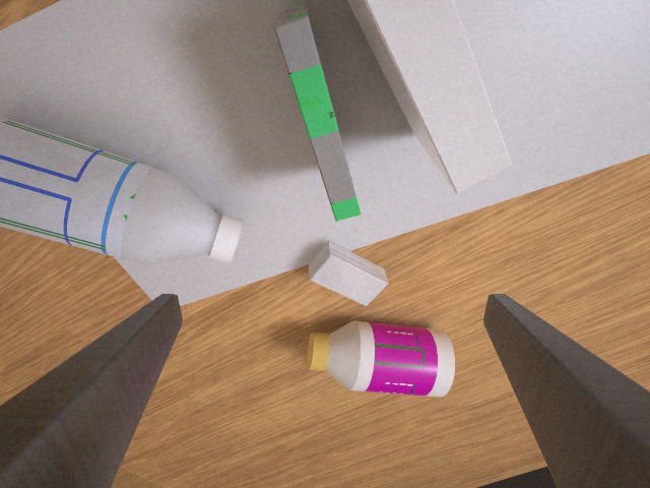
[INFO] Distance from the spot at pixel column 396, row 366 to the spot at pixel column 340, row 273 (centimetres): 8.8 cm
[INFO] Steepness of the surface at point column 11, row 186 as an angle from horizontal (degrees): 25°
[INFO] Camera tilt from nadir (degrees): 36°
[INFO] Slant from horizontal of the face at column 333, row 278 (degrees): 0°
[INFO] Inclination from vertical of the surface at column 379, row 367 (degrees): 55°
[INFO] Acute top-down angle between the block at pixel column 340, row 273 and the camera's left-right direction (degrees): 34°
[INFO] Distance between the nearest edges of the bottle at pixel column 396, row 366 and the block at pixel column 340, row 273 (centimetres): 2.1 cm
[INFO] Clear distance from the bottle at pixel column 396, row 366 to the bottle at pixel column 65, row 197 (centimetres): 10.1 cm
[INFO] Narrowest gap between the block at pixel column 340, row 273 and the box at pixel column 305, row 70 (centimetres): 5.8 cm
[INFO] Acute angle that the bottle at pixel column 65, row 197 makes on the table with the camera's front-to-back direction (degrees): 62°
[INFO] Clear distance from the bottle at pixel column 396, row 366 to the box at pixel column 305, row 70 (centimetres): 13.3 cm
